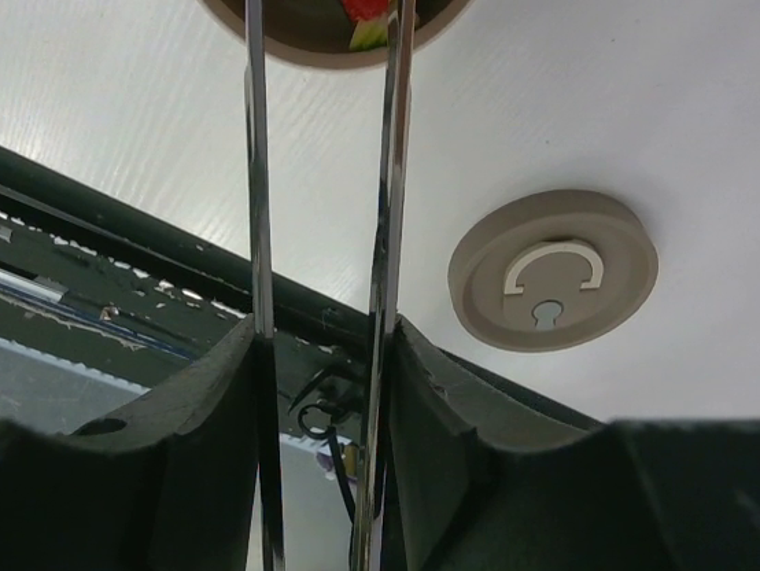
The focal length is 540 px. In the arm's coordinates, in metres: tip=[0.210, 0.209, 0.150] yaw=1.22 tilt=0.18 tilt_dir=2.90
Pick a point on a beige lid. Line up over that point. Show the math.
Beige lid: pixel (559, 265)
Where the gripper would land: (332, 102)
Offset right in the image ≈ 0.128 m
Offset up in the image ≈ -0.088 m
Image right, in the arm's axes = (cos(yaw), sin(yaw)) = (cos(1.22), sin(1.22)) = (0.344, 0.939)
Image up, in the arm's axes = (-sin(yaw), cos(yaw)) = (-0.939, 0.344)
Move = offset right × image right + offset up × image up = 0.128 × (0.344, 0.939) + (-0.088) × (-0.939, 0.344) = (0.127, 0.090) m
Goal = tip + move = (0.210, 0.209) + (0.127, 0.090) = (0.337, 0.299) m
Length of the move = √(0.127² + 0.090²) = 0.156 m
Lined up to begin with (within 0.02 m)? 0.156 ≥ 0.02, so no
